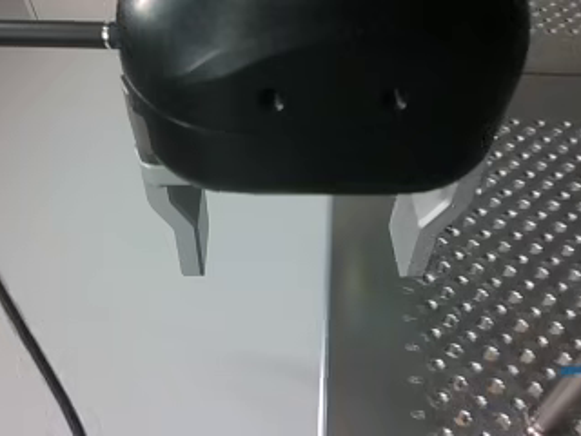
Say the depth of the surface at [385, 322]. Round it.
Answer:
0.34 m
Depth to the surface at [66, 95], please. Round it.
Answer:
0.51 m
So how far away from us is the surface at [576, 233] in this picture? Round it.
Answer:
0.38 m
how far is it the surface at [62, 329] to the surface at [66, 95]
Round it.
Answer:
0.26 m
Find the depth of the surface at [62, 329]. Round it.
Answer:
0.34 m
how far apart the surface at [576, 233] and the surface at [520, 137]
Round it.
Answer:
0.10 m
Please tell me the depth of the surface at [108, 77] as seen from the camera. Round it.
Answer:
0.53 m
